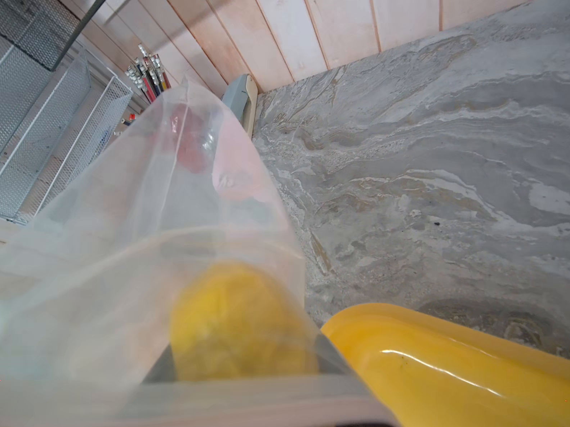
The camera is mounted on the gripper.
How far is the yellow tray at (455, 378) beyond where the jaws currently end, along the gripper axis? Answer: 5 cm.
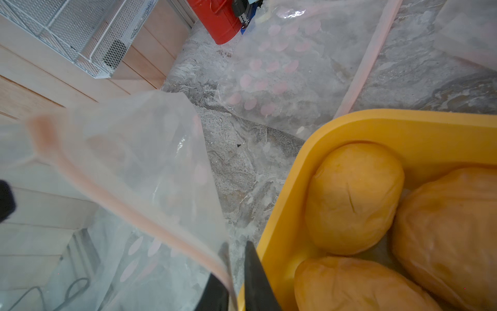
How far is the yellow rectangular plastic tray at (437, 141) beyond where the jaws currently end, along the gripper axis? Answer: 5 cm.
